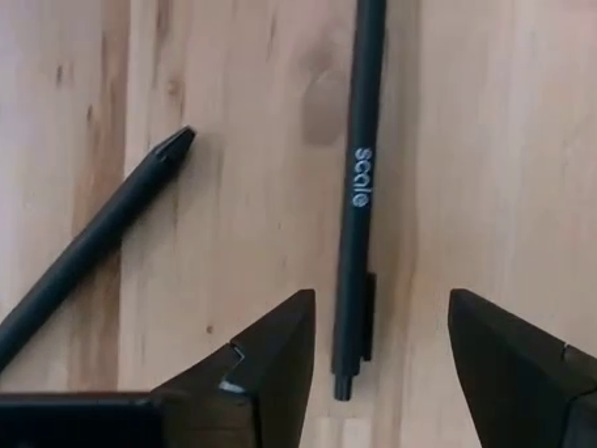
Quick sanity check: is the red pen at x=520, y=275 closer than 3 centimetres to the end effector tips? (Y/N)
Not visible.
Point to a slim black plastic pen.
x=359, y=195
